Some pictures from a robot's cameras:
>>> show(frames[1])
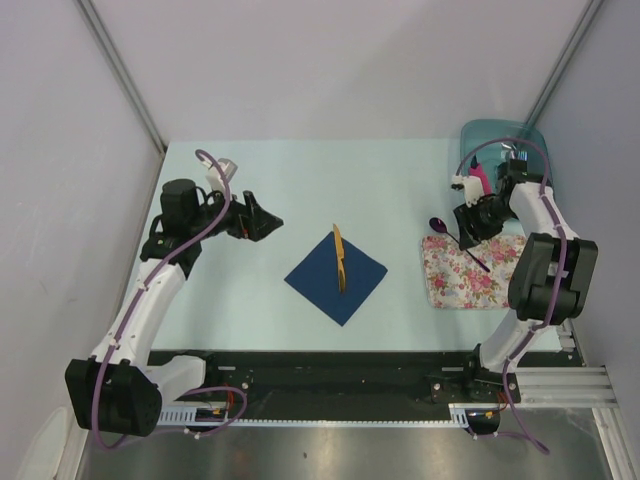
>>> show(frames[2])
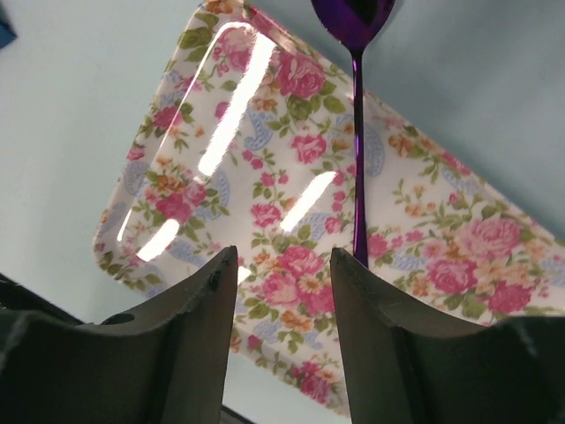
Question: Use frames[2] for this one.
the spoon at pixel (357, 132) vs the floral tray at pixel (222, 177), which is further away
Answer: My answer is the floral tray.

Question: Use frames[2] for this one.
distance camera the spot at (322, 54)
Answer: 17.7 centimeters or so.

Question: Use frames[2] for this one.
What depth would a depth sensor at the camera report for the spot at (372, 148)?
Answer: The spot at (372, 148) sits about 19.3 centimeters away.

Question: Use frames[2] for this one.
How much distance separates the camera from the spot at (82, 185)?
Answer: 24.6 centimeters or so.

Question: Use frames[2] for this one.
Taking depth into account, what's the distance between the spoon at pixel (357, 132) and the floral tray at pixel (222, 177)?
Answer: 8.8 centimeters or so.

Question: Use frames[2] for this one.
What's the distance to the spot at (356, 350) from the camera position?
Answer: Approximately 9.8 centimeters.

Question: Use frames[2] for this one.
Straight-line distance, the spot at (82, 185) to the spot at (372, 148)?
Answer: They're about 20.2 centimeters apart.

